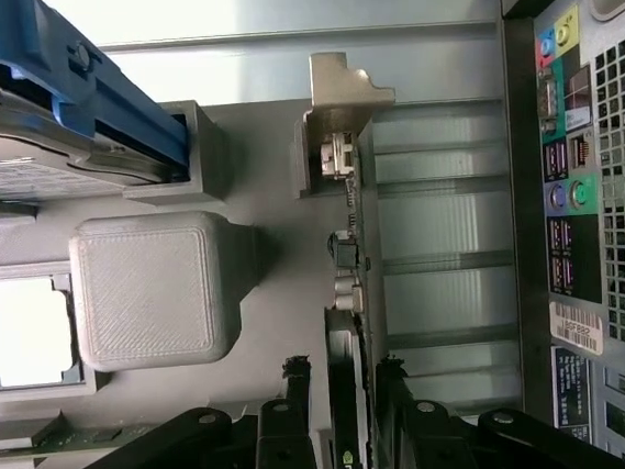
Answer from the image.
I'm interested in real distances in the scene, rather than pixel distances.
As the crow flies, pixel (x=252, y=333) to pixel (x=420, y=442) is 14.2 centimeters.
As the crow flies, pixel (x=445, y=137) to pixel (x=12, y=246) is 22.7 centimeters.
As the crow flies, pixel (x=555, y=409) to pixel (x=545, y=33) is 18.2 centimeters.
